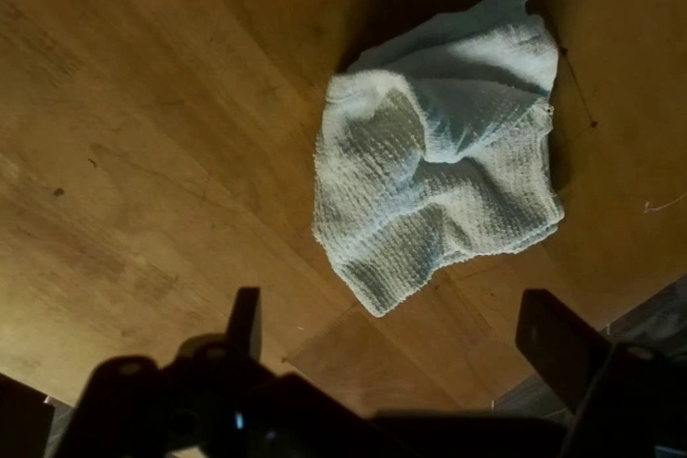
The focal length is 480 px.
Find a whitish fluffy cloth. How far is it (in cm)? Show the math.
Position in the image: (437, 198)
Endpoints: (314, 209), (547, 101)
Span in the image = sqrt((547 - 314)^2 + (209 - 101)^2) = 257 px
True span: about 16.6 cm
Depth = focal length * true span / span in the image = 480 * 16.6 / 257 = 31.0 cm
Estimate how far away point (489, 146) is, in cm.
32.5
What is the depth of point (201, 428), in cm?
11.5
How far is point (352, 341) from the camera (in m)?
0.423
